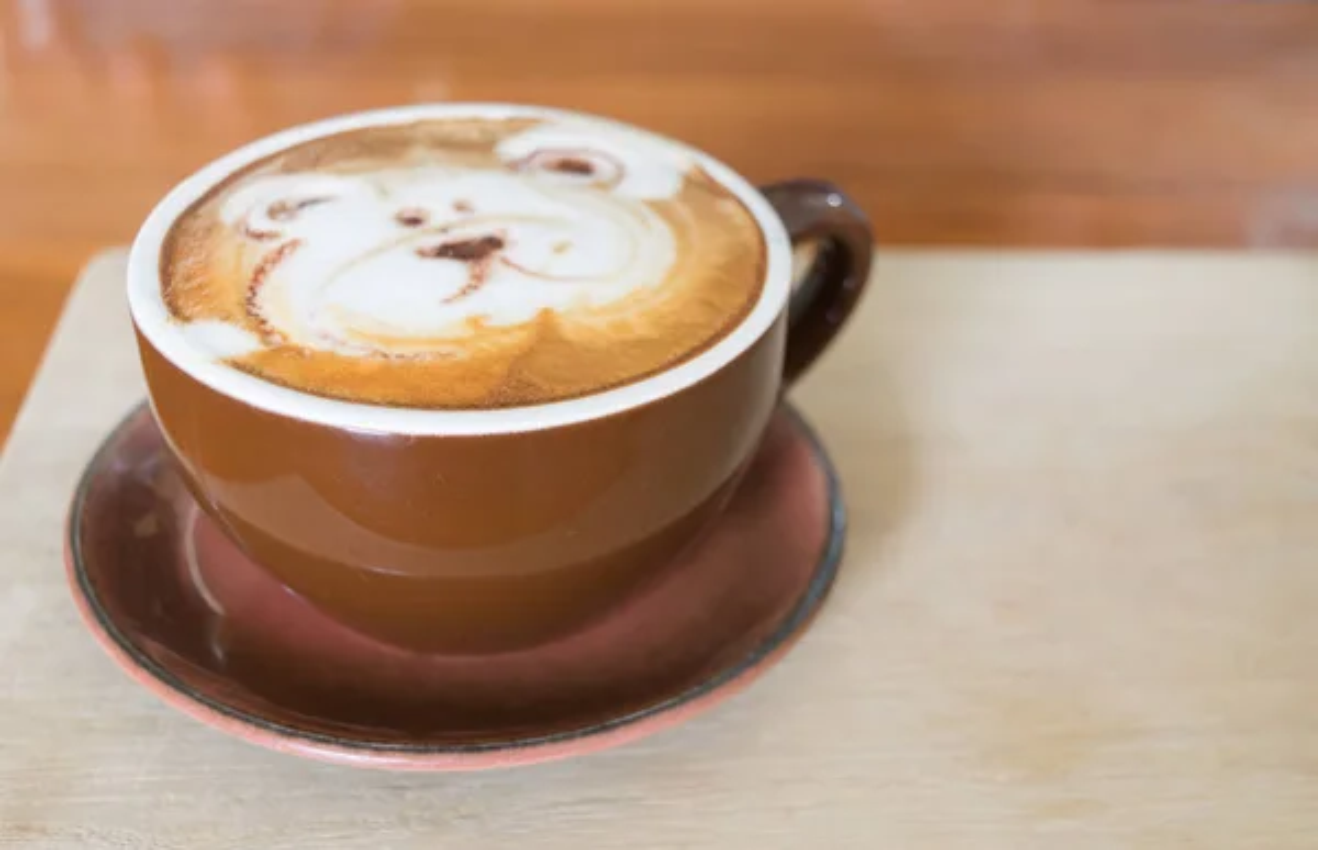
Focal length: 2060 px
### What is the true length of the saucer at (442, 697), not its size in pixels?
5.1 in

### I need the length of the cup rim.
4.3 in

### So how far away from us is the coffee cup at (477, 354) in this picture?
13.5 in

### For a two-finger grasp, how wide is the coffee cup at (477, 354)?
4.8 in

